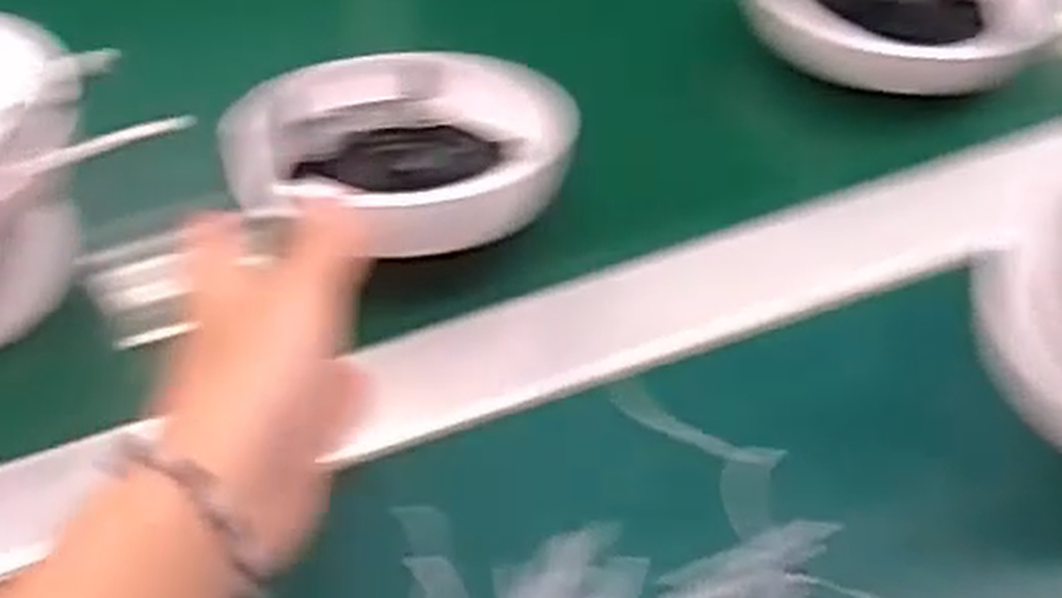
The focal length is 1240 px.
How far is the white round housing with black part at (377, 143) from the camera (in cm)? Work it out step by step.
Opposite edges: (219, 152), (574, 152)
True size ≈ 13.6 cm
Apparent size = 574 - 219 = 355 px
Distance = focal length · true size / apparent size = 1240 · 13.6 / 355 = 47.5 cm
